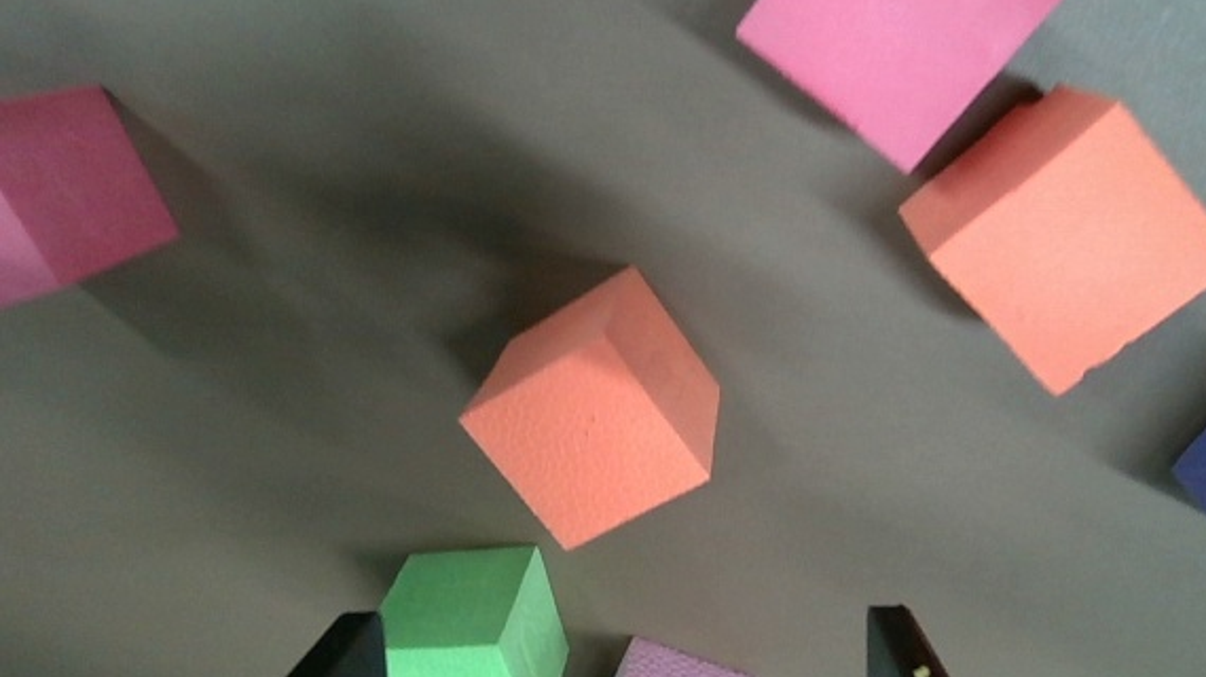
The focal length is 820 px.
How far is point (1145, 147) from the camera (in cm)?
21.0
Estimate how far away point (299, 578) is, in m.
0.371
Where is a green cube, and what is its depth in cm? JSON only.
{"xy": [477, 650], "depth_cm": 30.0}
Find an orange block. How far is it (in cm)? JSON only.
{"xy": [1069, 233], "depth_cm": 22.0}
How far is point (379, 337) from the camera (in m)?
0.319
